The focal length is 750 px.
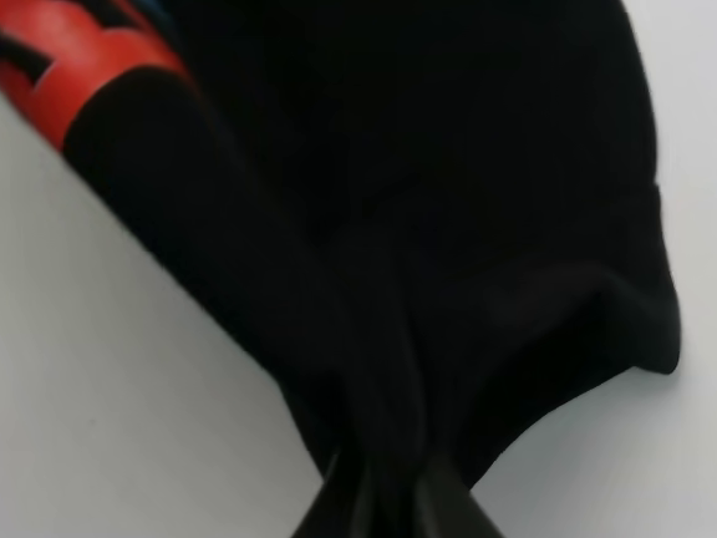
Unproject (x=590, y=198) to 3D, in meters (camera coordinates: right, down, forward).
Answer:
(0.092, -0.028, 0.298)

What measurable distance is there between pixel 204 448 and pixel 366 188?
0.387 ft

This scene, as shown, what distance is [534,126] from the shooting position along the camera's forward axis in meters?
0.295

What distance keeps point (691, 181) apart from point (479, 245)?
0.293 ft

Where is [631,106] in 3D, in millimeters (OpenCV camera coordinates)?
(108, -64, 299)

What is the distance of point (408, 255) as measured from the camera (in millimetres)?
291

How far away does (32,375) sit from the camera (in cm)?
28.4

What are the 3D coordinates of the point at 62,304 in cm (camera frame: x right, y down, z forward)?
(-11.1, 1.3, 28.5)

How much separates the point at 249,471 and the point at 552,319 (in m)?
0.130

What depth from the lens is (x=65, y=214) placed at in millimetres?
285

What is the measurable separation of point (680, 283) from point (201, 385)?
0.635ft

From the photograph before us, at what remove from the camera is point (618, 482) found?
0.301 meters

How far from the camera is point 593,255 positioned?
0.296 m

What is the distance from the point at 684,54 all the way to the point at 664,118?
0.087 ft

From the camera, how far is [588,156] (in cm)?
29.7

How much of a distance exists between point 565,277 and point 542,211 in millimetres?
28

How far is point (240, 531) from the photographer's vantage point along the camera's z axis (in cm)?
29.0

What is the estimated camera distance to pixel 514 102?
293mm
